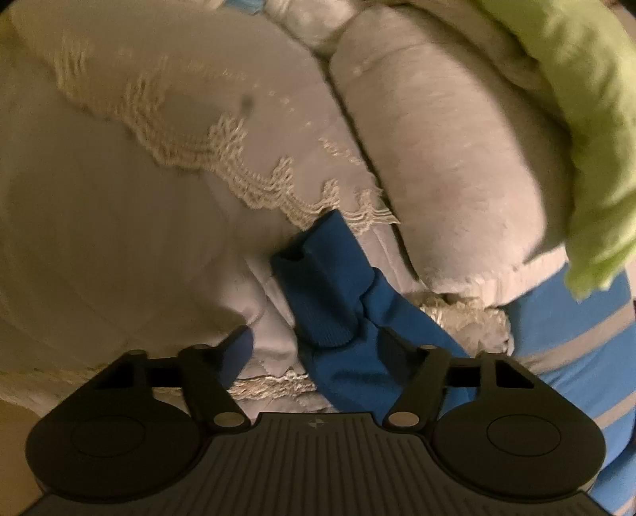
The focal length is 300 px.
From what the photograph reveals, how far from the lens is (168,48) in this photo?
0.161m

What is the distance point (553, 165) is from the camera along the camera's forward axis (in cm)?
17.5

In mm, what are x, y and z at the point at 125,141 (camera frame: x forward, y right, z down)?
(132, -108, -71)

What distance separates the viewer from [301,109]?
9.43 inches

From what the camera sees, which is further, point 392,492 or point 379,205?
point 379,205

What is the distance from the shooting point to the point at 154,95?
0.148 m

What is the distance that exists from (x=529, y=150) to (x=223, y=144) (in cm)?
23.4

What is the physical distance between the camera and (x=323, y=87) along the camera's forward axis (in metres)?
0.282

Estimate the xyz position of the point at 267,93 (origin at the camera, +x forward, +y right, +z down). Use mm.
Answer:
(217, -41, -145)

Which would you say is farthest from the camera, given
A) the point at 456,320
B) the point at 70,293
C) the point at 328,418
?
the point at 456,320

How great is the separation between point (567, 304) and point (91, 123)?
0.678 metres

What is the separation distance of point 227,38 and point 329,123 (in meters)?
0.135

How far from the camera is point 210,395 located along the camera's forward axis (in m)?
0.070

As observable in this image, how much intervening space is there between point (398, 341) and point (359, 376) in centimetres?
7.6

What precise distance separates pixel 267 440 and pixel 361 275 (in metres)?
0.173

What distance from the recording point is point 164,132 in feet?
0.491

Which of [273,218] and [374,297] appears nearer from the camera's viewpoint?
[273,218]

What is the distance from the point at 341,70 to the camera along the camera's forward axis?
280 millimetres

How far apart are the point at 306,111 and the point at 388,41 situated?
116mm

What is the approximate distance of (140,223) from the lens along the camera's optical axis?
131 millimetres

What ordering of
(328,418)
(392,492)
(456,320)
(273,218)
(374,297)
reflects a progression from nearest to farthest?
(392,492) → (328,418) → (273,218) → (374,297) → (456,320)

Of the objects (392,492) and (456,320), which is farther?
(456,320)

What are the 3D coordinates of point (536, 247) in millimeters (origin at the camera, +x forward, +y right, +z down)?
(203, 189, -16)
